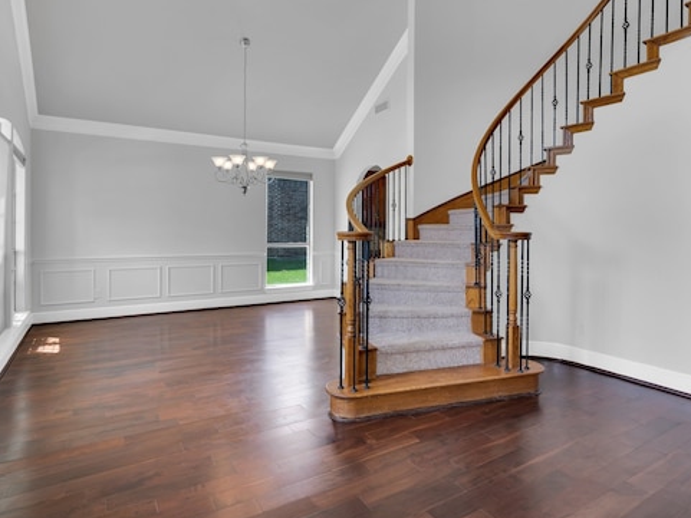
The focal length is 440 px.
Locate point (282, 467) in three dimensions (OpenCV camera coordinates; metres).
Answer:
(-0.33, 1.08, 2.31)

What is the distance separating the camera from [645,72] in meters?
3.42

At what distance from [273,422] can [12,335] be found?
337 centimetres

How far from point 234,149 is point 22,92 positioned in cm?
293

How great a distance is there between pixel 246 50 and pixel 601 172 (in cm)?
429

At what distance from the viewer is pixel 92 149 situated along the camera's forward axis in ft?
20.1

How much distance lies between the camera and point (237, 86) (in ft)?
19.7

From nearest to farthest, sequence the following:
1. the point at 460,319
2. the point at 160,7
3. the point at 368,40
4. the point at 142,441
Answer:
the point at 142,441, the point at 460,319, the point at 160,7, the point at 368,40

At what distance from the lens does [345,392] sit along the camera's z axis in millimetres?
2914

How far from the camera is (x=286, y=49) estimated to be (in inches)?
218

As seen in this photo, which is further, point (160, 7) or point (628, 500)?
point (160, 7)

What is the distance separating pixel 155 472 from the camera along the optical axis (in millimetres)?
2261

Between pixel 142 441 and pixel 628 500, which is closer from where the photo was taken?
pixel 628 500

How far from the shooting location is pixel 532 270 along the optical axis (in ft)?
13.9

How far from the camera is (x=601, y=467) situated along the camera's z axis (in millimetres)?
2306

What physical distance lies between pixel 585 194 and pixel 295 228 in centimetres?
510

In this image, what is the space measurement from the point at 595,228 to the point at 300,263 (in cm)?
520

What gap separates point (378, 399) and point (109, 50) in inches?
195

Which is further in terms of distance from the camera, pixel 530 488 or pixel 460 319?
pixel 460 319

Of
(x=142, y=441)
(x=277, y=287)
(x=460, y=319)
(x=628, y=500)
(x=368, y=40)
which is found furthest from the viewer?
(x=277, y=287)

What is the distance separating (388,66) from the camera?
6.25 m

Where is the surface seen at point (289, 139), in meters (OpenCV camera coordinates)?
(-0.97, -2.07, 7.46)

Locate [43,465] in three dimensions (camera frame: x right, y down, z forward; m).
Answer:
(-1.58, 1.08, 2.32)
